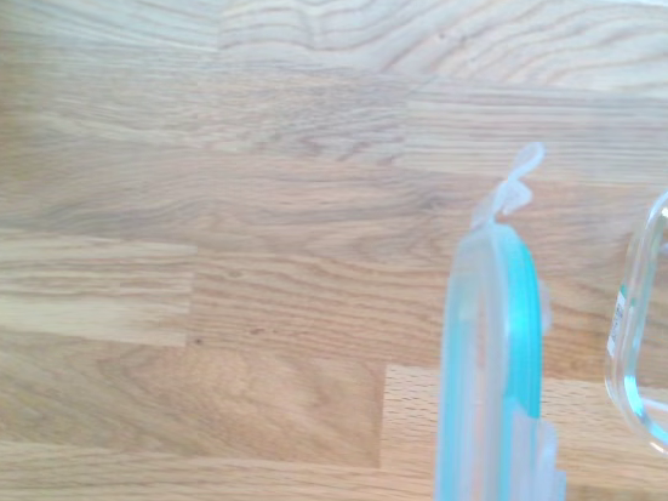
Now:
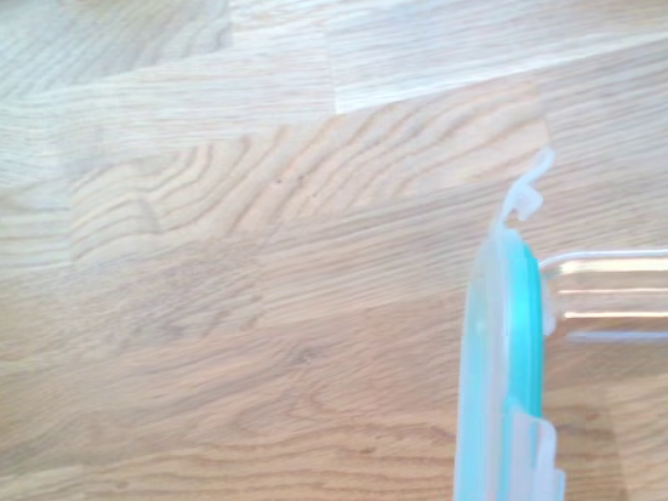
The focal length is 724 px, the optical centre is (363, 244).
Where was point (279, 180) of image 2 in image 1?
[442, 34]
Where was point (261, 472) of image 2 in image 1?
[372, 294]
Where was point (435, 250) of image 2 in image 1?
[571, 142]
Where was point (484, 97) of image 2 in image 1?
[645, 20]
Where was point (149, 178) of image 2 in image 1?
out of view
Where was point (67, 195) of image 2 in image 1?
out of view
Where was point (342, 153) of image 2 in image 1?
[507, 28]
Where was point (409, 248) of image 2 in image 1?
[549, 133]
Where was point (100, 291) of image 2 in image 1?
[242, 87]
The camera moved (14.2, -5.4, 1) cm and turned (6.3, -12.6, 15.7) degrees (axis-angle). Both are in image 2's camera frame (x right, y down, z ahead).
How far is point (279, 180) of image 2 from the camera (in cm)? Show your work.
Match in image 1: (442, 34)
Lens distortion: small
With the camera's turn undone = (442, 34) rotated by (-6.3, 12.6, -15.7) degrees = (552, 75)
Disparity in x = 552 − 279 = 273 px
Pixels from centre = 552 − 363 = 189 px
Depth = (focal length × move right − pixels from centre × move ahead) / disparity = (724 × 14.2 − 189 × 1) / 273 = (10280.8 − 189) / 273 = 10091.8 / 273 = 37.0 cm
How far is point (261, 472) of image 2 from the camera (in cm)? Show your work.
Match in image 1: (372, 294)
Lens distortion: small
With the camera's turn undone = (372, 294) rotated by (-6.3, 12.6, -15.7) degrees = (559, 350)
Disparity in x = 559 − 261 = 298 px
Pixels from centre = 559 − 363 = 196 px
Depth = (focal length × move right − pixels from centre × move ahead) / disparity = (724 × 14.2 − 196 × 1) / 298 = (10280.8 − 196) / 298 = 10084.8 / 298 = 33.8 cm
